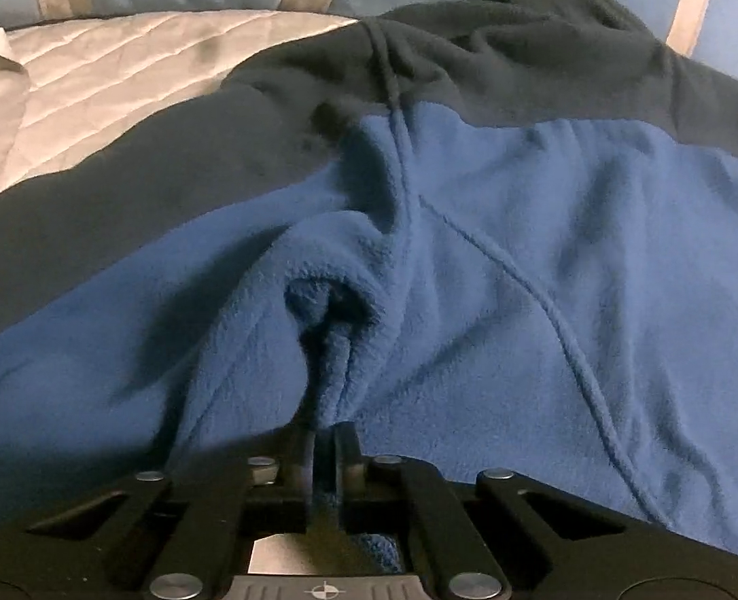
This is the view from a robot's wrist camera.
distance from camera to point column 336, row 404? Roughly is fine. The depth is 6 inches.
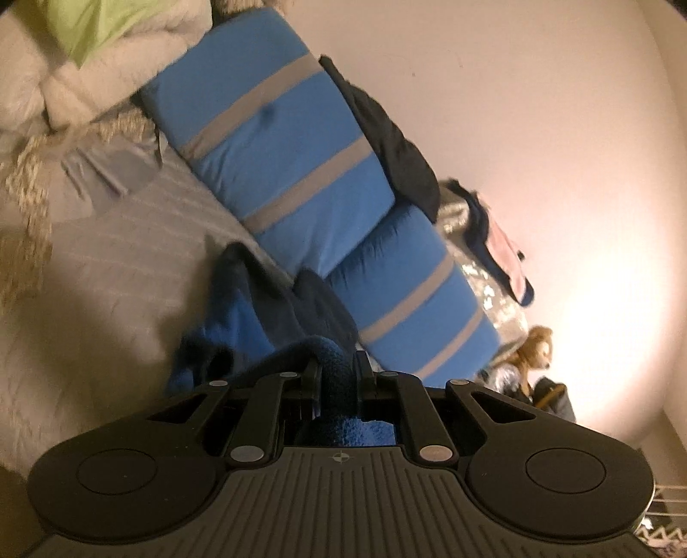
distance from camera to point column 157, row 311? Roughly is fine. The depth is 12 inches.
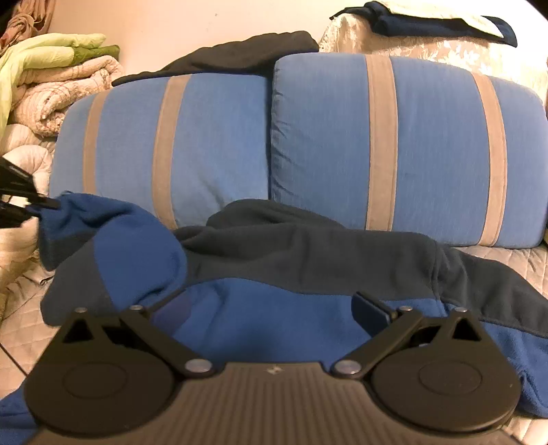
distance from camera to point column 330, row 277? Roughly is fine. The depth is 11 inches.
